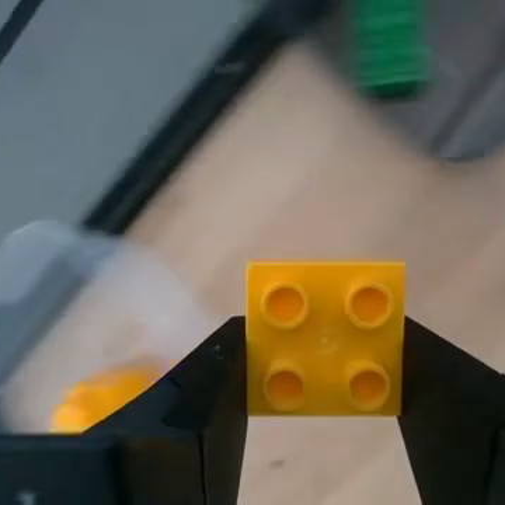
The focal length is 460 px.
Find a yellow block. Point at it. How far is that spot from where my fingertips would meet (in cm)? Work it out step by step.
Where the fingertips would meet: at (327, 336), depth ≈ 11.0 cm
Yellow block: at (324, 314), depth ≈ 8.9 cm
Forward = object depth - fingertip depth = 8.9 - 11.0 = -2.1 cm
Right of the fingertips ≈ -0.2 cm
Down from the fingertips ≈ -0.8 cm
Straight-line distance = √(forward² + right² + down²) = √((-2.1)² + (-0.2)² + (-0.8)²) = 2.3 cm
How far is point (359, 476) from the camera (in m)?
0.265
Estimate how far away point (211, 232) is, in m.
0.286
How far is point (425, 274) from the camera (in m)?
0.249
